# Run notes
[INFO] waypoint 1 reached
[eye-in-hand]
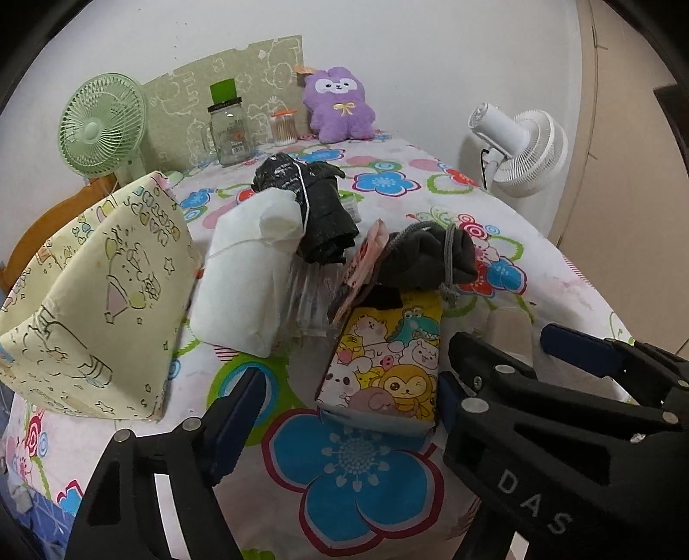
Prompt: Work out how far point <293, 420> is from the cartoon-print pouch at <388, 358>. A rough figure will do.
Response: 6 centimetres

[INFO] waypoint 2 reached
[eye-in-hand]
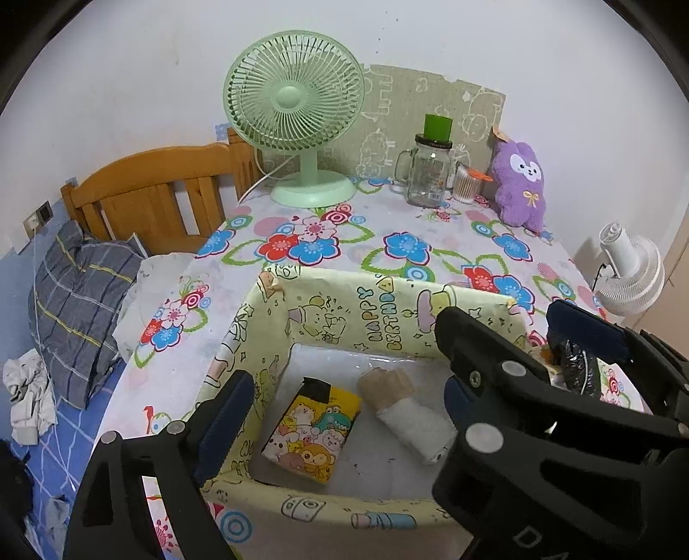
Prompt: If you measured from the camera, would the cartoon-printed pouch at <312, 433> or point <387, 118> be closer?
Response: the cartoon-printed pouch at <312, 433>

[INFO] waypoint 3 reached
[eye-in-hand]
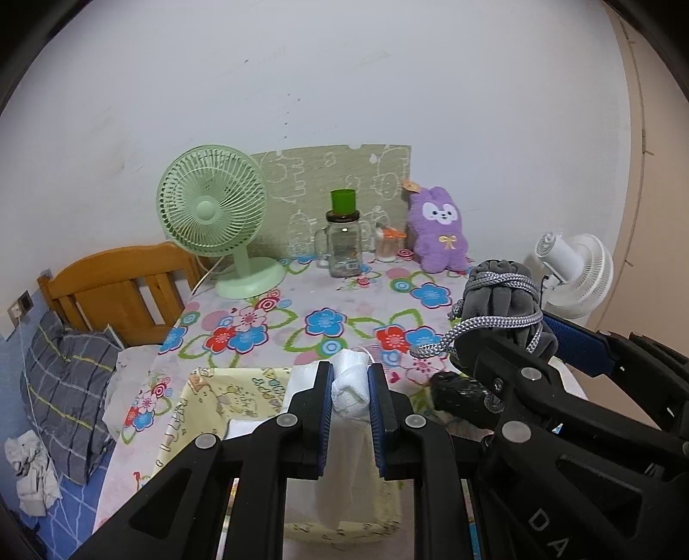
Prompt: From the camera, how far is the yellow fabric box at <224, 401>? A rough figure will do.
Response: 26 centimetres

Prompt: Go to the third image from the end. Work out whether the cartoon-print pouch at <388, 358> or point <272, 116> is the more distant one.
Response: point <272, 116>

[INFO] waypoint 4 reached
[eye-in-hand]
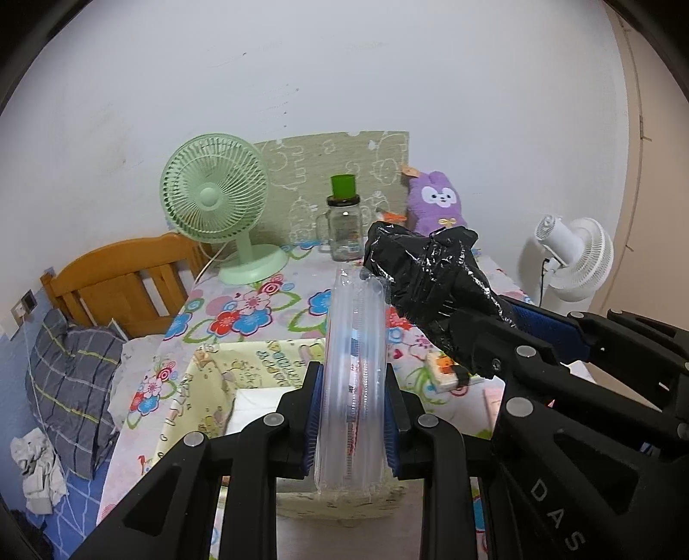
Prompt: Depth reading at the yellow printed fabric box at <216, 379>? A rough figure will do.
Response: 26 centimetres

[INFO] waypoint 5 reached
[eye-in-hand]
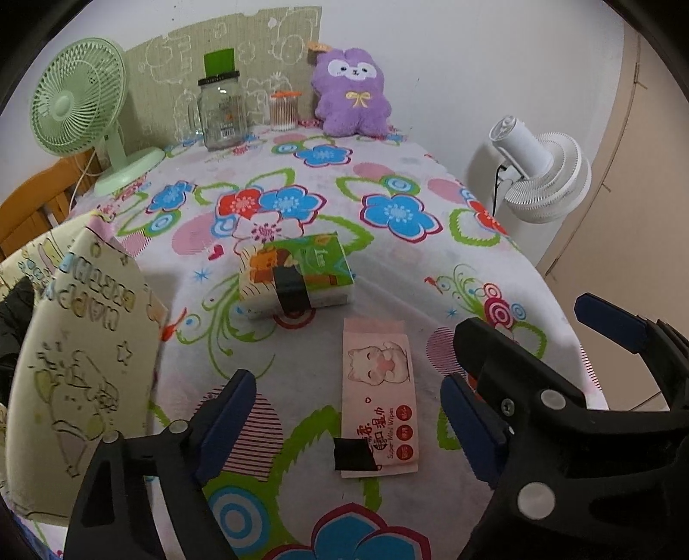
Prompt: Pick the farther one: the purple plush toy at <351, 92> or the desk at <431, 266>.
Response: the purple plush toy

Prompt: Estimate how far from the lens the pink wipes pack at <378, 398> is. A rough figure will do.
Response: 13 centimetres

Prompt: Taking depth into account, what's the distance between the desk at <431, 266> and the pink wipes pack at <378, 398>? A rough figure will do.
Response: 12 centimetres

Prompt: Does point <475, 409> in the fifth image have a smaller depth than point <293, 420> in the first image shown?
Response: yes

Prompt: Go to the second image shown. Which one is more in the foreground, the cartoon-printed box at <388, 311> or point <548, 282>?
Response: the cartoon-printed box at <388, 311>

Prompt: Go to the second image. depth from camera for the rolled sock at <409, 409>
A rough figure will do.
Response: 19 centimetres

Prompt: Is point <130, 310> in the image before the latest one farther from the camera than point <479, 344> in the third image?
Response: yes

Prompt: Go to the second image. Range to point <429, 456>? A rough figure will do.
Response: 16 centimetres

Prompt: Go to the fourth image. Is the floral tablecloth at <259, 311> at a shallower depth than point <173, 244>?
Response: yes

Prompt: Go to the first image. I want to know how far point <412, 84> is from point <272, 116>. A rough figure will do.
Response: 39 centimetres

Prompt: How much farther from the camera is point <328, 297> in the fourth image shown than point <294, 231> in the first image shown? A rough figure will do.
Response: 35 centimetres

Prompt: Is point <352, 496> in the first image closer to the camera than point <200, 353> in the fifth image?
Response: yes

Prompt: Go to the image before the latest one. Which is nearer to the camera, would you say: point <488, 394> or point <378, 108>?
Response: point <488, 394>

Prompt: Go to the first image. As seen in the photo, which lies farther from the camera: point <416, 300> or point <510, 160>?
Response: point <510, 160>

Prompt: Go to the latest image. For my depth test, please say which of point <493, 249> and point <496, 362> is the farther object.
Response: point <493, 249>

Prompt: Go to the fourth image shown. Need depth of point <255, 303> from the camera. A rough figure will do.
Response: 48 centimetres

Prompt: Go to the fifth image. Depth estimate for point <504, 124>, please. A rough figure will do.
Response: 44 centimetres

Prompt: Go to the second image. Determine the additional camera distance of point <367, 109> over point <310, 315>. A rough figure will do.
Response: 26 centimetres

